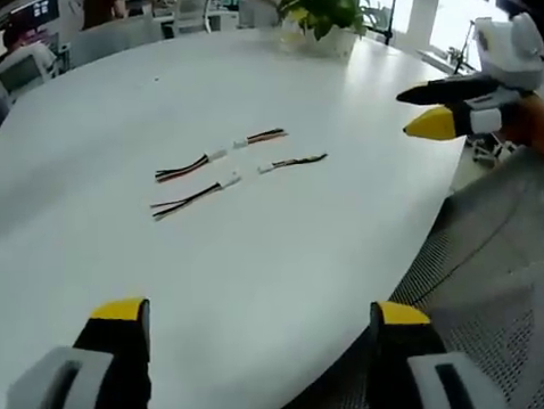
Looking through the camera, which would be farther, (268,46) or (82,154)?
(268,46)

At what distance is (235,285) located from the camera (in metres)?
0.18

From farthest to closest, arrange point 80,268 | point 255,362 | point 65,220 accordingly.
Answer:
1. point 65,220
2. point 80,268
3. point 255,362

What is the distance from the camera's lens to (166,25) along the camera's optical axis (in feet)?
6.75

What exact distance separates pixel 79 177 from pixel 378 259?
36.7 cm

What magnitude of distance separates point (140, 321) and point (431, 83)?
33.3 centimetres

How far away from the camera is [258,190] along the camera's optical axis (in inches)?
9.96

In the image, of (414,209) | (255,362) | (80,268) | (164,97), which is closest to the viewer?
(255,362)

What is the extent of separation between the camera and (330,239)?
0.22 m

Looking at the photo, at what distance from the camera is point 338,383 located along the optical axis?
13.4 centimetres

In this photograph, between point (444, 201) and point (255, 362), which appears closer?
point (255, 362)

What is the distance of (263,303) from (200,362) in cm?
6.7

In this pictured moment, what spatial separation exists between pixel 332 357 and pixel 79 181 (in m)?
0.34

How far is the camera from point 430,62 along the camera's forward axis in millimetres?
2038

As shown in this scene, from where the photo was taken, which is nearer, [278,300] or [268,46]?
[278,300]

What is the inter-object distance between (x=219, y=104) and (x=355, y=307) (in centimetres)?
36.5

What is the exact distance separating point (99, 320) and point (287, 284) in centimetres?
14.4

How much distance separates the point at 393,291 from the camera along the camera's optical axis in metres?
0.19

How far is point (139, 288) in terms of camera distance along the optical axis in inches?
6.58

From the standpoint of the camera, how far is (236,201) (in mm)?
240

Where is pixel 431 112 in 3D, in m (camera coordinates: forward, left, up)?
(0.164, -0.142, 0.079)

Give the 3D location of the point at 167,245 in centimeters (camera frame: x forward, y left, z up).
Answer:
(19.8, 9.3, -3.8)

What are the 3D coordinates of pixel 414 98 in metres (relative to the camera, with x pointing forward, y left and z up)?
(0.229, -0.173, 0.124)
